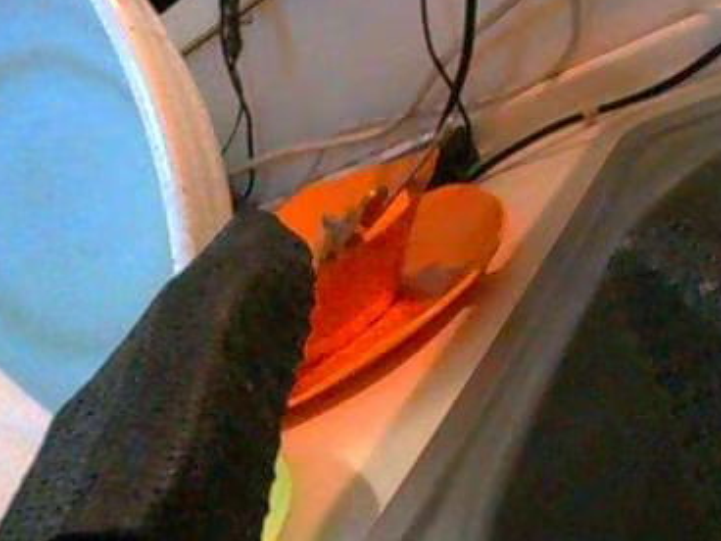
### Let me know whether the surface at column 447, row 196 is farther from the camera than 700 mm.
No.

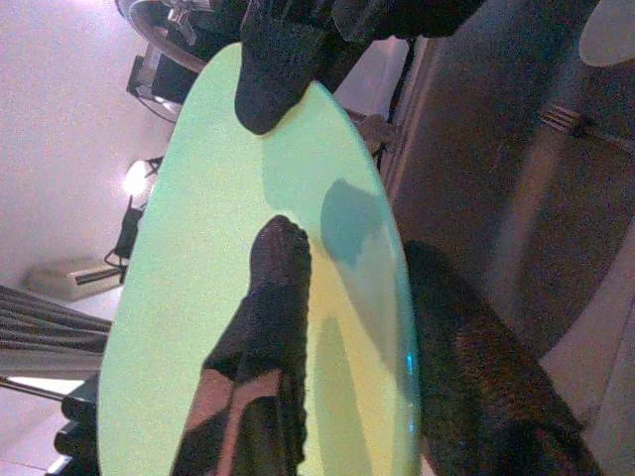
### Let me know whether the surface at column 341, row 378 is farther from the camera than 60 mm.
Yes.

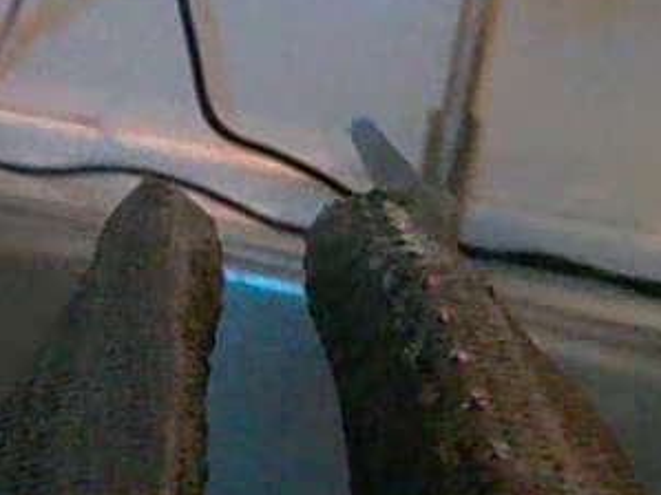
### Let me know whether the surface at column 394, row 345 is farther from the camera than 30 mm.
Yes.

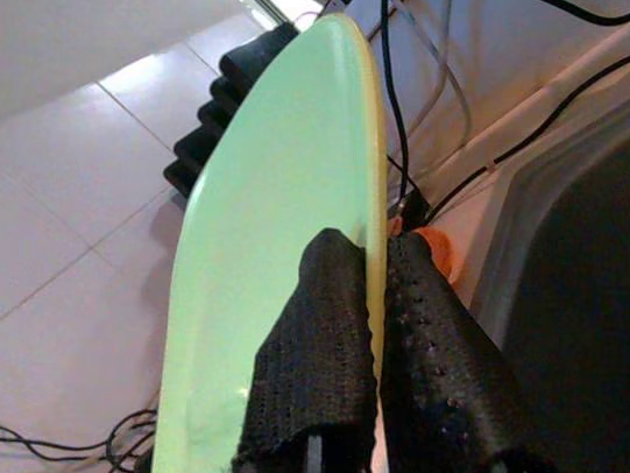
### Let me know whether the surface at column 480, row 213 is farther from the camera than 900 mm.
No.

